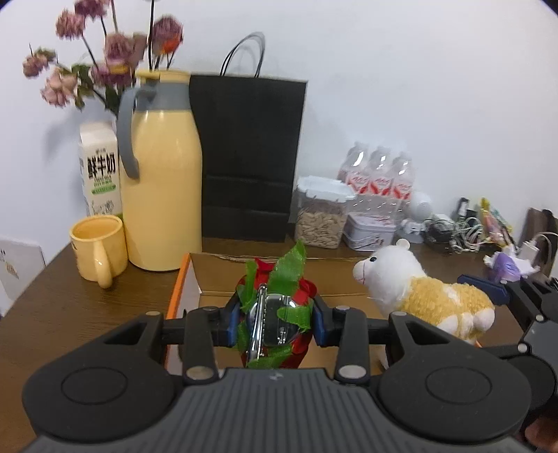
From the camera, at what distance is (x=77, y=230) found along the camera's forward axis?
336 millimetres

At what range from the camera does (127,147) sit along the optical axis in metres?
0.278

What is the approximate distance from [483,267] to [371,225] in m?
0.377

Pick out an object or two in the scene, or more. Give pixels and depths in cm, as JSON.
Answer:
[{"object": "yellow thermos jug", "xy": [164, 181], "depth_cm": 34.0}, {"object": "yellow mug", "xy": [98, 249], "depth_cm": 30.3}, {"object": "milk carton", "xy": [99, 170], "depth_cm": 39.1}, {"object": "brown wooden table", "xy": [70, 314], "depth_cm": 26.4}, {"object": "black paper bag", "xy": [248, 156], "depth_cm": 47.5}, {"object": "small tin", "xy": [370, 231], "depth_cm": 53.5}]

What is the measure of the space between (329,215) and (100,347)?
48.3 cm

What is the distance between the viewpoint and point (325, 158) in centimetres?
59.8

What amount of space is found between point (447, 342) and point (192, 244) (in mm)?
405

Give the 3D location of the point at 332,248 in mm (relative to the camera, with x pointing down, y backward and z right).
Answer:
(34, -546, 117)

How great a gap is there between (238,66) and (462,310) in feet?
1.928

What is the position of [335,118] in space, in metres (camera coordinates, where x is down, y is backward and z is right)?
(-0.268, -0.557, 0.135)

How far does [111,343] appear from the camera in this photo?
70mm

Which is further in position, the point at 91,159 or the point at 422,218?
the point at 422,218

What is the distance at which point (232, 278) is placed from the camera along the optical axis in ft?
1.160

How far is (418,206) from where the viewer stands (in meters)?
0.602

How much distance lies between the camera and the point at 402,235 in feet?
2.134

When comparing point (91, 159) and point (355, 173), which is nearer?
point (91, 159)

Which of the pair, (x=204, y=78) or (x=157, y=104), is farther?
(x=204, y=78)

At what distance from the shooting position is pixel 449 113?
1.821ft
